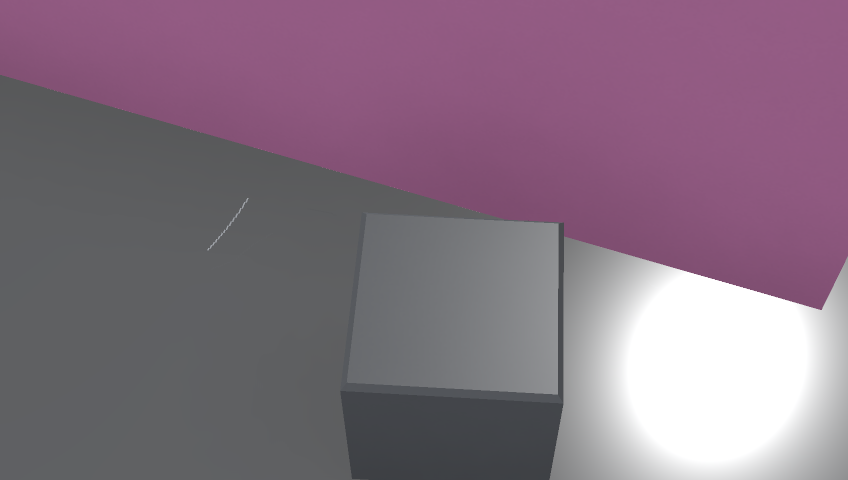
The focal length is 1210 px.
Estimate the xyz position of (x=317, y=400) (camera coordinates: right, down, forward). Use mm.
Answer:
(-22, 33, 248)

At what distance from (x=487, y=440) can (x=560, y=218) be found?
6.5cm

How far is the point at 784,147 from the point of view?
0.23 metres

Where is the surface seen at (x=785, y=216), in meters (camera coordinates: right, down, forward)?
(0.072, -0.005, 0.240)

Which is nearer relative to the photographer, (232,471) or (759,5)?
(759,5)

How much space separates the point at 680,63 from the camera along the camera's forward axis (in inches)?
8.58

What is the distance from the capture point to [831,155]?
0.731ft

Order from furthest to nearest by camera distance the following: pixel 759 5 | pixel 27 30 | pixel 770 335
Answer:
1. pixel 27 30
2. pixel 770 335
3. pixel 759 5

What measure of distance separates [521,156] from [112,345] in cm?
9.5

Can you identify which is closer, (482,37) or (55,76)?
(482,37)

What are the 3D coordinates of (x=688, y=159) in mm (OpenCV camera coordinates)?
(52, -16, 237)

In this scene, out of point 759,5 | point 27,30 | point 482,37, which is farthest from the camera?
point 27,30

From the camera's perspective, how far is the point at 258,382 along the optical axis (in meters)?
0.25

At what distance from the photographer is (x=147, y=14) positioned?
26.1 centimetres

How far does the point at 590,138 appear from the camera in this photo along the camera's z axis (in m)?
0.24

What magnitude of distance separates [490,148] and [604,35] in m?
0.04

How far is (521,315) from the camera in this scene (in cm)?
21.5

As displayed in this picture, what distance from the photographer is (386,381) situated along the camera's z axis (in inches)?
8.15

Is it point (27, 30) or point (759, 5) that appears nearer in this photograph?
point (759, 5)

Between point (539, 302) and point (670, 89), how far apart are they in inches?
1.85

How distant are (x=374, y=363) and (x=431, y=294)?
1.7cm

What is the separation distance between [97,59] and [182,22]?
1.29 inches

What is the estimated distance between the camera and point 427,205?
0.28m
